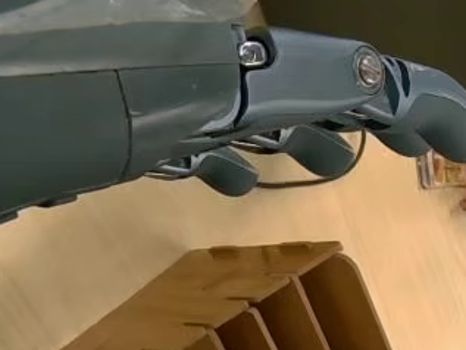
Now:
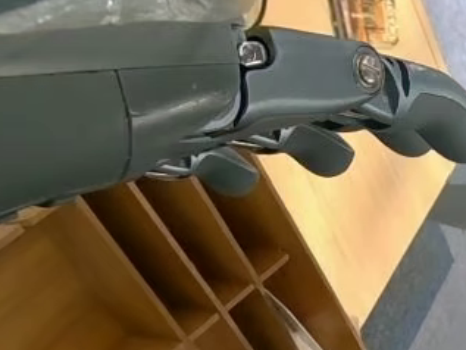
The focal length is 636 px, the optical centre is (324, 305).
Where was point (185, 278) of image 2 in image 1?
out of view
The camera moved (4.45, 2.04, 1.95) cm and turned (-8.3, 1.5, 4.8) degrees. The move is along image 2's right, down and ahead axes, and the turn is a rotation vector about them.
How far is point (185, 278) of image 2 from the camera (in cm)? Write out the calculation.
In image 1: out of view, so can't triangulate
Depth by eye ≈ 29.7 cm
